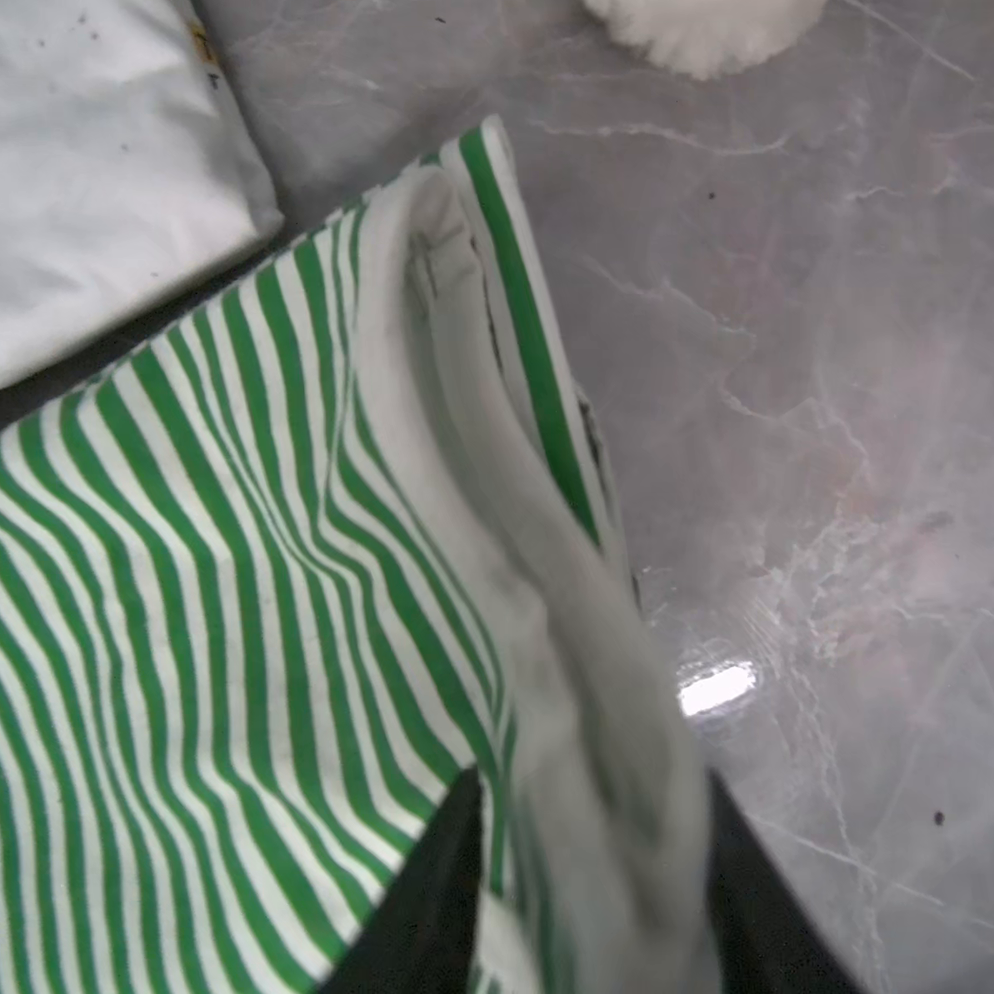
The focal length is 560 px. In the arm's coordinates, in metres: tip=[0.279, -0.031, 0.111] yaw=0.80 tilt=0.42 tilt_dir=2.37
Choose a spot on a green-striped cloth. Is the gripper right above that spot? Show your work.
Green-striped cloth: at (130, 683)
Spot straight below the gripper: (563, 627)
Error right in the image ≈ -0.120 m
Error up in the image ≈ -0.005 m
Image right, in the arm's axes = (cos(yaw), sin(yaw)) = (cos(0.80), sin(0.80)) = (0.697, 0.717)
Image up, in the arm's axes = (-sin(yaw), cos(yaw)) = (-0.717, 0.697)
Move = error right × image right + error up × image up = -0.120 × (0.697, 0.717) + (-0.005) × (-0.717, 0.697) = (-0.080, -0.090) m
Target = tip + move = (0.279, -0.031) + (-0.080, -0.090) = (0.199, -0.121) m
Distance to move = √((-0.080)² + (-0.090)²) = 0.120 m
Lined up (within 0.02 m)? 0.120 ≥ 0.02, so no
